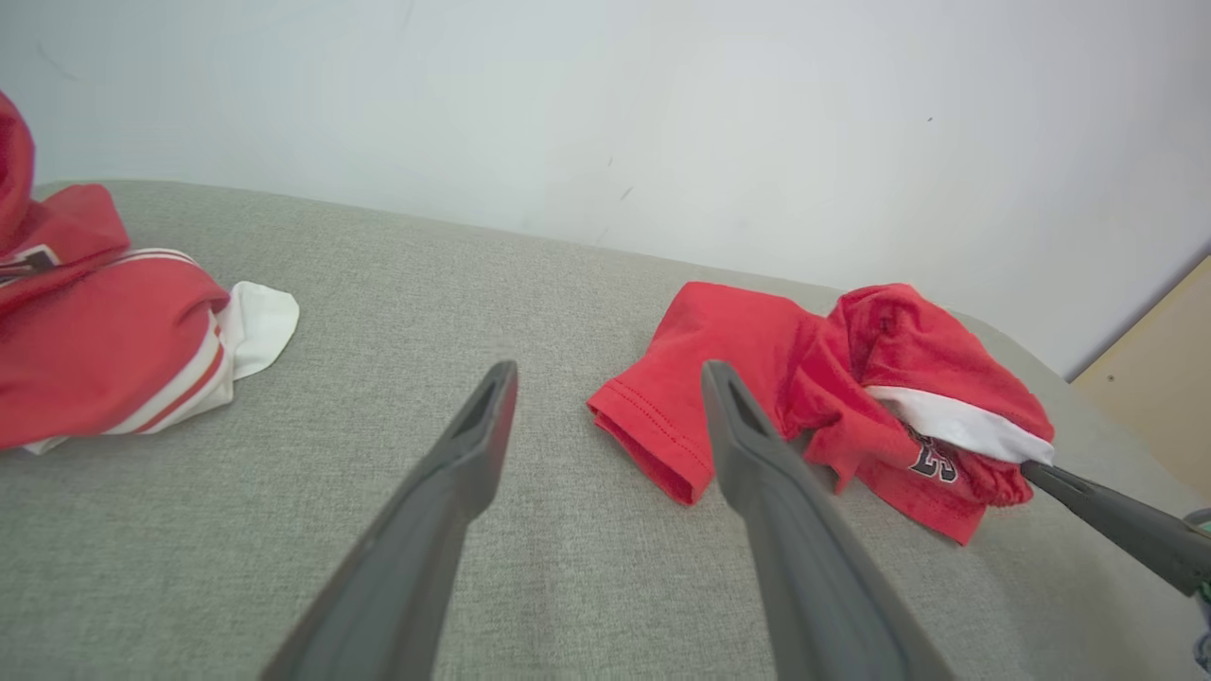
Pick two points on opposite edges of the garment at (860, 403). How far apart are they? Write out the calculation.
Real span: about 22.0 cm
Endpoints: (627, 370), (1053, 431)
Span in pixels = sqrt((1053 - 627)^2 + (431 - 370)^2) = 430 px
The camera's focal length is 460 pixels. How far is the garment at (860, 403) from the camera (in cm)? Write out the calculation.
Depth = focal length * real span / span in pixels = 460 * 22.0 / 430 = 23.5 cm
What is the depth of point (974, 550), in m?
0.25
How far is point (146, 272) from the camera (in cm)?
18.5
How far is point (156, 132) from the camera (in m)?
0.45
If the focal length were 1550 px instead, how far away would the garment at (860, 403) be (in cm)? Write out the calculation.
Depth = focal length * real span / span in pixels = 1550 * 22.0 / 430 = 79.3 cm
